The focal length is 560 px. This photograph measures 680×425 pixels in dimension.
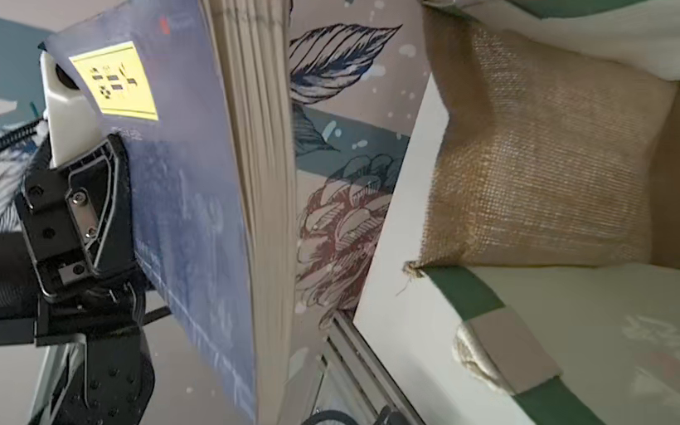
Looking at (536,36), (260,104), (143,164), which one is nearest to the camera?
(260,104)

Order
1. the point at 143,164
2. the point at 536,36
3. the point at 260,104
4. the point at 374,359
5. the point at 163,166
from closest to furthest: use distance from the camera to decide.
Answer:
the point at 260,104 → the point at 163,166 → the point at 143,164 → the point at 536,36 → the point at 374,359

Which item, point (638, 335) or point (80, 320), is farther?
point (80, 320)

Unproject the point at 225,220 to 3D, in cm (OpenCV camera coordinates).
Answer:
(-3.5, 0.1, 17.7)

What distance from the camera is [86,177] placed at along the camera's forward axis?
1.121 feet

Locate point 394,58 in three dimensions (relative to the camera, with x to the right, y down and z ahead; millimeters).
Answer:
(81, -211, 794)

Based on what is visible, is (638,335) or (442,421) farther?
(442,421)

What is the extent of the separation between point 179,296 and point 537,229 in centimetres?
20.0

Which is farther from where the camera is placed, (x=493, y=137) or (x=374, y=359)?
(x=374, y=359)

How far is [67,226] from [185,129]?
19.0 cm

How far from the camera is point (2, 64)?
63.7 centimetres

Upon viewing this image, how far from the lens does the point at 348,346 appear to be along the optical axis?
826 mm

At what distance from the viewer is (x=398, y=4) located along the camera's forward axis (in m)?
0.771

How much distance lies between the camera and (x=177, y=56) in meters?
0.177

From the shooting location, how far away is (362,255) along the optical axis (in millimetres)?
878

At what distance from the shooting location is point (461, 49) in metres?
0.323

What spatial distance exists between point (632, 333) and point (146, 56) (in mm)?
272

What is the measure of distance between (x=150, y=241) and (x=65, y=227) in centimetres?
7.3

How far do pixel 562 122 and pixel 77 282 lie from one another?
0.304m

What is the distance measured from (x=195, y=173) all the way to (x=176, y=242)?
6.4cm

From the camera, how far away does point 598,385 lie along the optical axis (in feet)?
0.853

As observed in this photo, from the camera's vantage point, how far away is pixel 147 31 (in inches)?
7.54

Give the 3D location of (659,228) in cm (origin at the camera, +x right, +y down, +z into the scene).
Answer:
(23.4, 1.0, 39.5)
